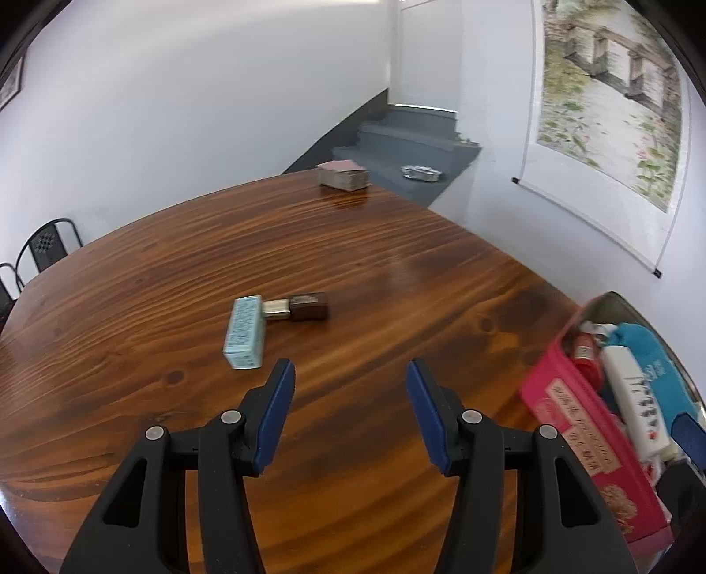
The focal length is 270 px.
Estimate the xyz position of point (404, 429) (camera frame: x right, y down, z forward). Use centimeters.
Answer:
(4.0, 9.3, 16.9)

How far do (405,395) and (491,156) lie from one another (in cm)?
135.3

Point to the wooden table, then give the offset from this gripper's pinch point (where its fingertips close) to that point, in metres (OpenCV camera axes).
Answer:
[397, 247], offset (0.066, -0.098, 0.223)

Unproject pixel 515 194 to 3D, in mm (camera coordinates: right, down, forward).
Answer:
(794, -478, 1043)

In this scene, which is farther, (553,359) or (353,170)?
(353,170)

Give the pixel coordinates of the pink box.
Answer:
[578,424]

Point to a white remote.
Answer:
(635, 397)

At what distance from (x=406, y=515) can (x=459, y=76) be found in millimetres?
1804

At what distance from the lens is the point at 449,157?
1.140 meters

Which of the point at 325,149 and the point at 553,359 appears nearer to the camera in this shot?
the point at 553,359

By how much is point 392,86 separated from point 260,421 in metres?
2.222

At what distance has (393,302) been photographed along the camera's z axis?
27.0 centimetres

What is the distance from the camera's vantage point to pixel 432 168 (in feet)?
4.127

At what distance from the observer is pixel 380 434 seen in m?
0.167

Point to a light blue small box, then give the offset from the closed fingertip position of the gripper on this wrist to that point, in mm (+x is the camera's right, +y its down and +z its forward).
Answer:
(245, 331), offset (-82, -6, 76)

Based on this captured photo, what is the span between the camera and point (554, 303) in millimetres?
266

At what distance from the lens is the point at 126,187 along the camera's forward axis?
1162 millimetres

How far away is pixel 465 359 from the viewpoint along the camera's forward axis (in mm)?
214

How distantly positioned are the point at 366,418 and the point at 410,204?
0.404 m

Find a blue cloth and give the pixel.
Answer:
(657, 366)

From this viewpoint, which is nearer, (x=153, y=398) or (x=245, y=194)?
(x=153, y=398)

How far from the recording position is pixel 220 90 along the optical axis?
113.5 centimetres

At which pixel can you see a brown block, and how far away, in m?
(309, 306), 0.239 m
